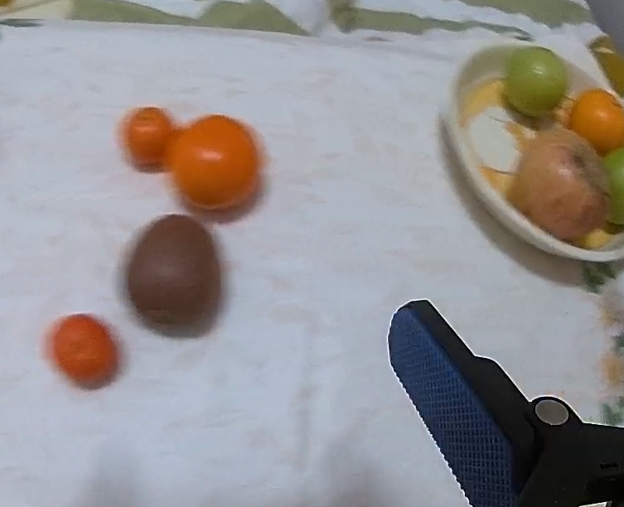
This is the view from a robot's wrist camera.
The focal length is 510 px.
- pixel [430, 311] depth value (inches): 4.4
- pixel [418, 220] depth value (inches): 12.8
- pixel [493, 328] depth value (inches): 11.8
- pixel [282, 186] depth value (inches): 12.6
- pixel [75, 198] depth value (inches): 11.4
